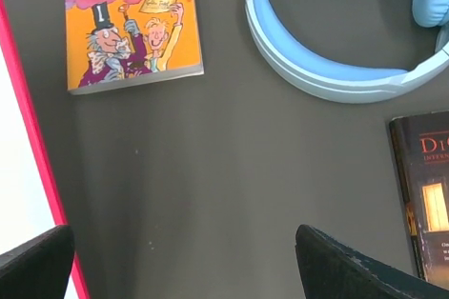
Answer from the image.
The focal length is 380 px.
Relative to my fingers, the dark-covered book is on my right.
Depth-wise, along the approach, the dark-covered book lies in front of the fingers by 12 cm.
